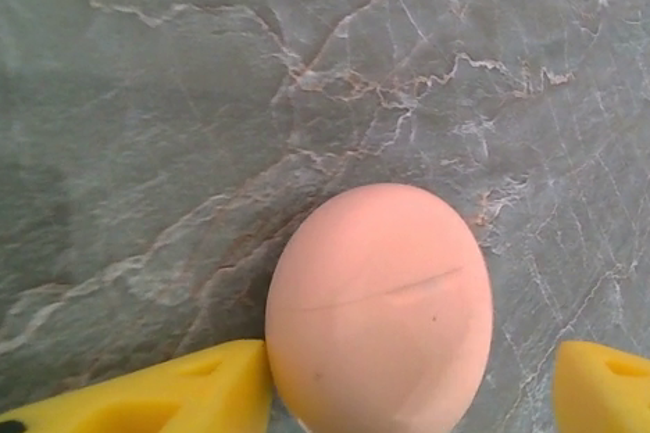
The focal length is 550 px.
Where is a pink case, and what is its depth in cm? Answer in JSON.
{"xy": [379, 317], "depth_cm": 8.8}
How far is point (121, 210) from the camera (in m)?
0.09
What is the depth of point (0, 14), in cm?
8.1
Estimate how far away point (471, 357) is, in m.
0.10
